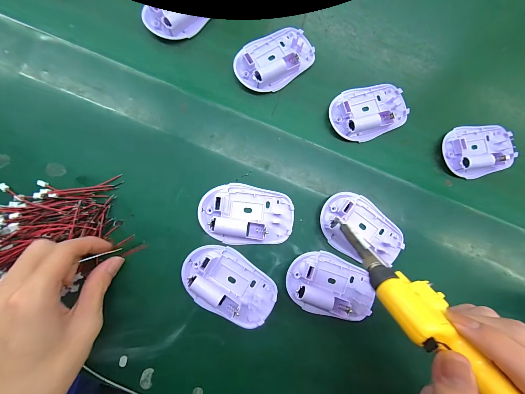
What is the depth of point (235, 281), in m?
0.23
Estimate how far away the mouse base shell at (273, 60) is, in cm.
27.0
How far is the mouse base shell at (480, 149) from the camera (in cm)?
28.3
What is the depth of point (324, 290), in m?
0.24
